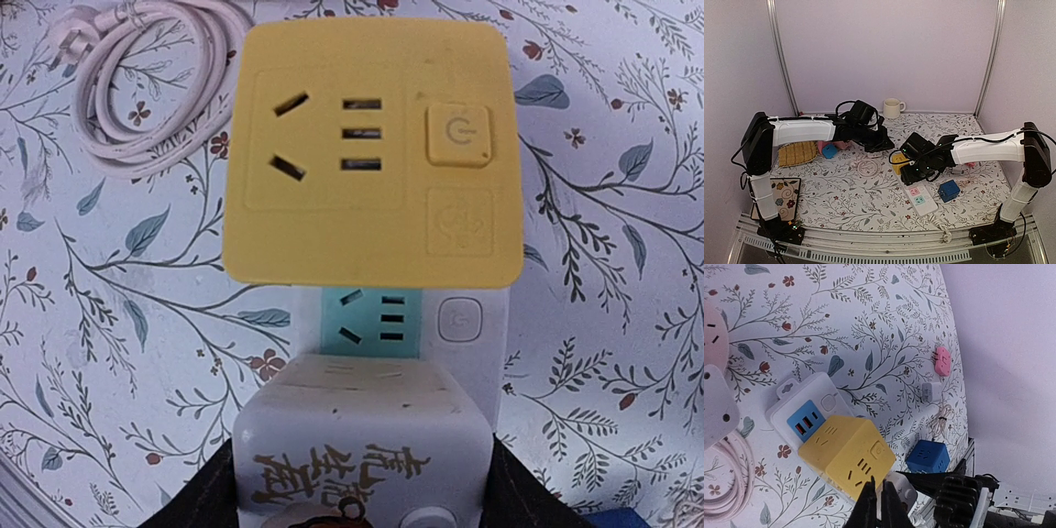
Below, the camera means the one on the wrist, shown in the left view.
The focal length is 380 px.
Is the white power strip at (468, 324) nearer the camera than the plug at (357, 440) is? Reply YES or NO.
NO
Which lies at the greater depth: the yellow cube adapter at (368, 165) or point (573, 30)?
point (573, 30)
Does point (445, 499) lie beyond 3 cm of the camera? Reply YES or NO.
YES
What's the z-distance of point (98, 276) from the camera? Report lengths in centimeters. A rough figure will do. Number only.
17
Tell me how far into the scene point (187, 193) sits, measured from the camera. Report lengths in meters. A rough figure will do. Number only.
0.16
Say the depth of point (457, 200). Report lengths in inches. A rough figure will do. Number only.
3
